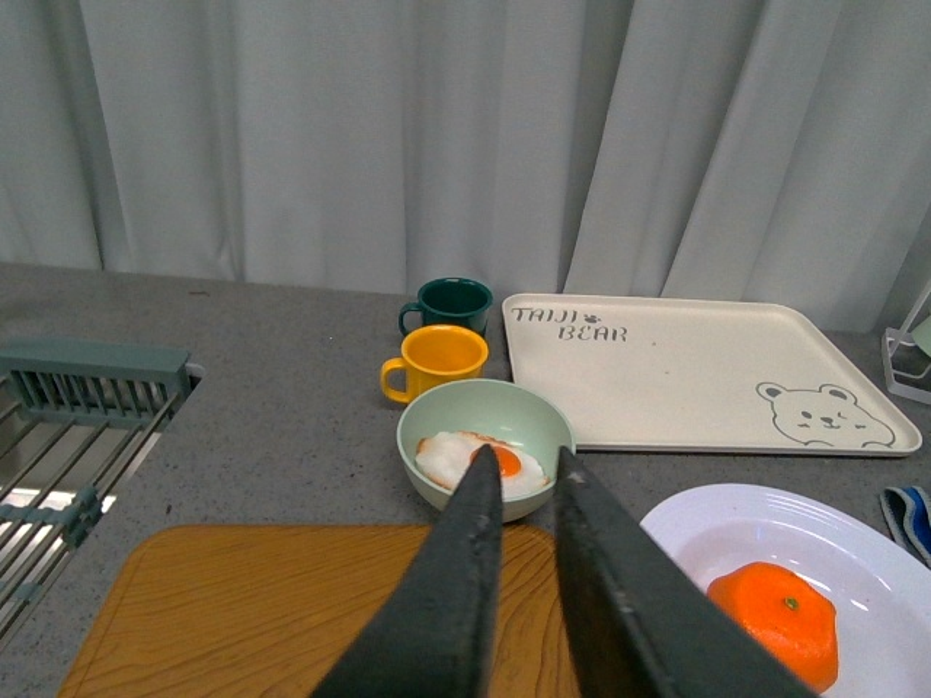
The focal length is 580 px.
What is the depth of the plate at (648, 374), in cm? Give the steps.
True size ~ 38.3 cm
Opposite edges: (512, 371), (867, 378)
Size in the image = sqrt((867 - 512)**2 + (378 - 371)**2) = 355 px
Distance = focal length * true size / size in the image = 580 * 38.3 / 355 = 62.6 cm
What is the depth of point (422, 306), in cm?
57.4
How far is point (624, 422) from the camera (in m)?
0.547
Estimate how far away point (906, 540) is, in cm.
44.8
